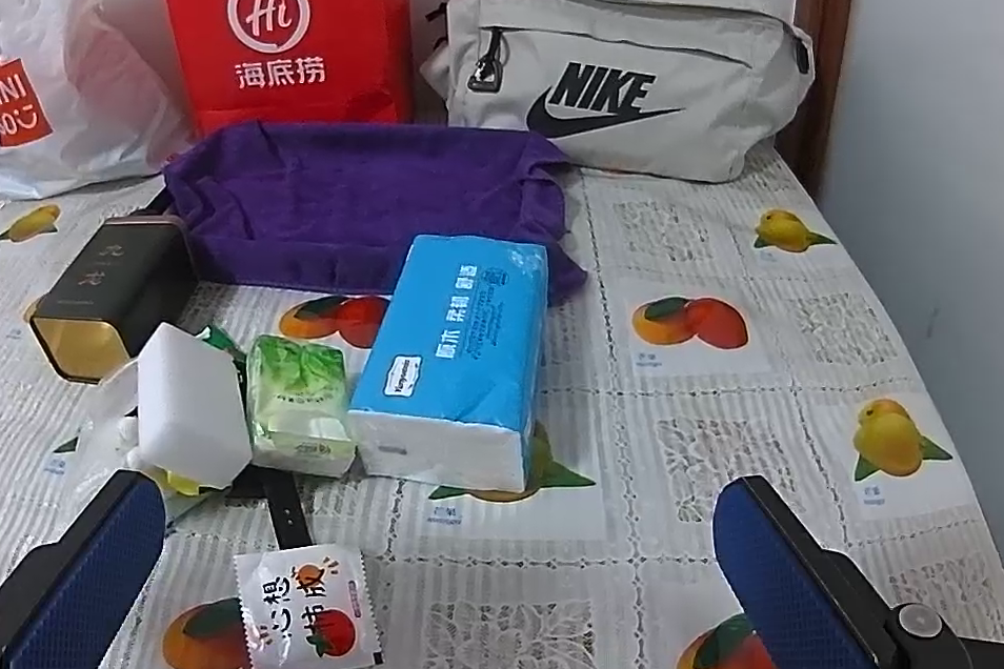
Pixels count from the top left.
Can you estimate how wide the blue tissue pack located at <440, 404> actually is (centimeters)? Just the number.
9
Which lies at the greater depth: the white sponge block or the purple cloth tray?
purple cloth tray
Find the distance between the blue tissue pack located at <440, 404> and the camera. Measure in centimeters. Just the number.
31
